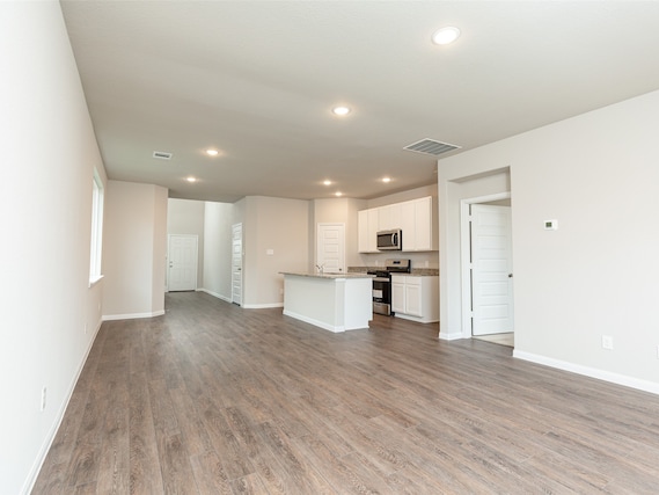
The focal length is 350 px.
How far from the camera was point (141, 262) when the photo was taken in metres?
6.63

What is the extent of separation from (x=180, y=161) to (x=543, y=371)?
5367 millimetres

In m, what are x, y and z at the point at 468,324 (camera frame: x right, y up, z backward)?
(2.04, -1.12, -5.22)

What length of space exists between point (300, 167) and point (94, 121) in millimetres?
2774

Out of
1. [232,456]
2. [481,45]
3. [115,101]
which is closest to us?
[232,456]

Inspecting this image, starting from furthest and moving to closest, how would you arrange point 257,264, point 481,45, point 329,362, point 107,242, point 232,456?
point 257,264
point 107,242
point 329,362
point 481,45
point 232,456

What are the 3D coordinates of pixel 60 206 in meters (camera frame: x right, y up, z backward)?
(-1.78, 0.27, -2.34)

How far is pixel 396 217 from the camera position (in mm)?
7249

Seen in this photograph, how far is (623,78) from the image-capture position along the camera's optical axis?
115 inches

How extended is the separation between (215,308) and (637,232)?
7.32 metres

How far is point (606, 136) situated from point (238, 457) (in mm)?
4193

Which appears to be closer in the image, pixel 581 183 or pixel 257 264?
pixel 581 183

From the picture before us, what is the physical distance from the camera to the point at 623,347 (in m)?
3.30

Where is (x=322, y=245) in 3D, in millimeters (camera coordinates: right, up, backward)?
(-165, 55, -8312)

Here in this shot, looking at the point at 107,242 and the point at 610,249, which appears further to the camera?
the point at 107,242

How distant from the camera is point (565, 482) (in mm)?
1821

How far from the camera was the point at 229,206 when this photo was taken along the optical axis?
32.5 ft

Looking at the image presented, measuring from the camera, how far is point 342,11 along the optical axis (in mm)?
2121

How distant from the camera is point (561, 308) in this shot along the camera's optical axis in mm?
3772

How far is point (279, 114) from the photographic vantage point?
3.62 meters

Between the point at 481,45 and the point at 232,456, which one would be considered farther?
the point at 481,45

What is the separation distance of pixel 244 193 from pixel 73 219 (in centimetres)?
498

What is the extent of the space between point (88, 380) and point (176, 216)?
10098mm
